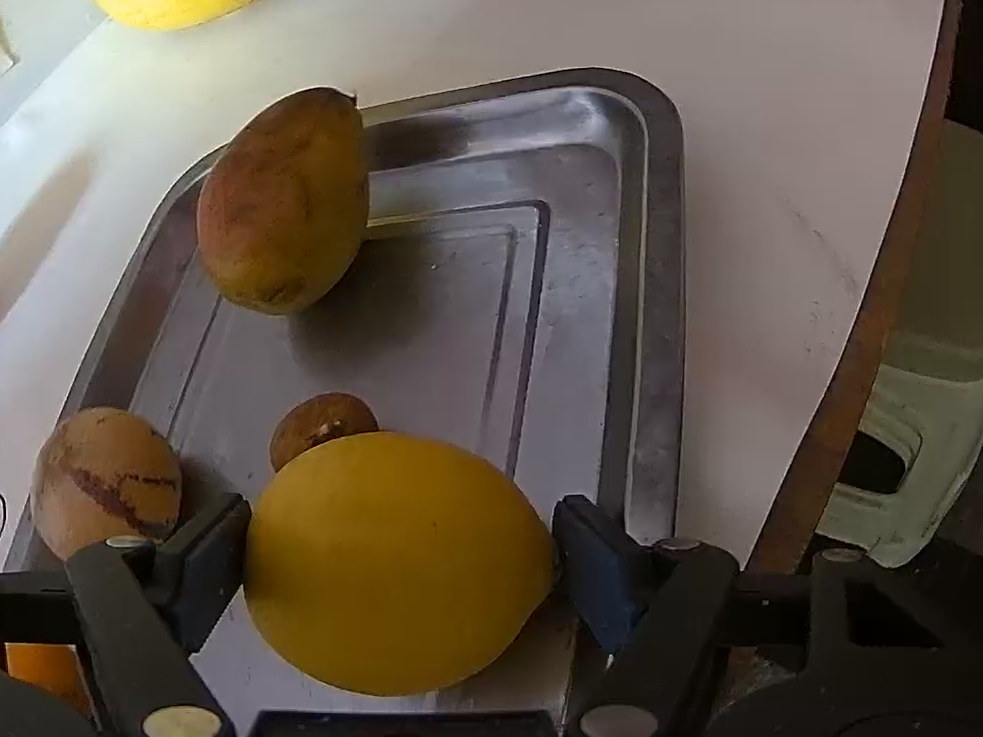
<question>To get the brown fruit at (330, 416) more centred, should the arm rotate the camera a bit right?</question>
<answer>no</answer>
<question>If the camera had to dodge the brown fruit at (330, 416), which way should it dodge, left or right?</question>
<answer>right</answer>
